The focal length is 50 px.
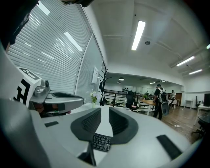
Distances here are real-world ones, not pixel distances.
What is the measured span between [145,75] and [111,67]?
2104 mm

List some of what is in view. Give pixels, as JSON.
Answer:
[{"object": "backpack", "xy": [161, 98]}, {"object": "keys", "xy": [101, 142]}]

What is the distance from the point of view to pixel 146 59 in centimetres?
247.1

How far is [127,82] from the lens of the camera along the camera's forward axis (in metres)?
4.539

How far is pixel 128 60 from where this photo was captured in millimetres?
2731

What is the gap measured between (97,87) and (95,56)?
98.4cm

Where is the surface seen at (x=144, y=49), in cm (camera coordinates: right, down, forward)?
(224.7, -191.1, 202.3)

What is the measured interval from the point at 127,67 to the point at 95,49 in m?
2.254

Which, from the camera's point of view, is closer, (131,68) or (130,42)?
(130,42)

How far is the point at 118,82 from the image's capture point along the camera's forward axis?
4639 mm

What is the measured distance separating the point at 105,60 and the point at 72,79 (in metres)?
2.010

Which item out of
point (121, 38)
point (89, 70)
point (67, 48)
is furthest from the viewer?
point (121, 38)

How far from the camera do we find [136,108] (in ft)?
5.971

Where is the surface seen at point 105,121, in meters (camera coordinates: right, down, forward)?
(0.004, 0.472, 0.523)

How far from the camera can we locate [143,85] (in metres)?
4.110

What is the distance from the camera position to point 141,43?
1.757 m

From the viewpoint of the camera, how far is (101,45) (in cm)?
150.8

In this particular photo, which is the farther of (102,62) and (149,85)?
(149,85)
